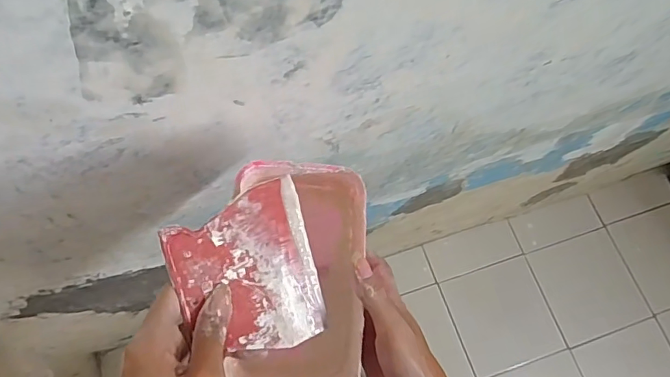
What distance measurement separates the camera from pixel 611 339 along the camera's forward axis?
1.494 m

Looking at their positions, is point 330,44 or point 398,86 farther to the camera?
point 398,86

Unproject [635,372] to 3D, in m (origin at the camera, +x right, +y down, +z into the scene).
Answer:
(0.890, 0.543, 1.471)

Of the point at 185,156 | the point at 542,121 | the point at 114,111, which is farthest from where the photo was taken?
the point at 542,121

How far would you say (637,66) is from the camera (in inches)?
26.44

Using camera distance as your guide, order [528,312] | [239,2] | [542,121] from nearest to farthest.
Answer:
[239,2] → [542,121] → [528,312]

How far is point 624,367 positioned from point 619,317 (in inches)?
5.70

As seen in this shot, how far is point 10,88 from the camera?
31.3 centimetres

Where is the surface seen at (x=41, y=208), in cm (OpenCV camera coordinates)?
(-29.7, 2.1, 48.8)

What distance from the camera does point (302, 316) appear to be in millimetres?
379

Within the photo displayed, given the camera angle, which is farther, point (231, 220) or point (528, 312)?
point (528, 312)

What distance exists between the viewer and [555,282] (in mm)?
1554

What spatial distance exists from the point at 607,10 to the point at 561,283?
1.236m

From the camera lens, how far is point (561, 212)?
1.613 metres

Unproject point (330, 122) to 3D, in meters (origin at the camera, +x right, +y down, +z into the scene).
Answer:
(-0.005, -0.071, 0.523)

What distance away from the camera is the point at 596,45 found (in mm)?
573

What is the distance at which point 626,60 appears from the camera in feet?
2.100

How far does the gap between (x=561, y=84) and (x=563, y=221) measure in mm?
1105

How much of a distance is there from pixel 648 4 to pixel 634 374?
132.7cm

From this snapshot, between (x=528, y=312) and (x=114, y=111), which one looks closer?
(x=114, y=111)

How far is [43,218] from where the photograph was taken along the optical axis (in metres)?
0.505

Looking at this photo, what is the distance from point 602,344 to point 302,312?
142.8 cm

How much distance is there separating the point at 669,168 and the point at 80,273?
1.781m
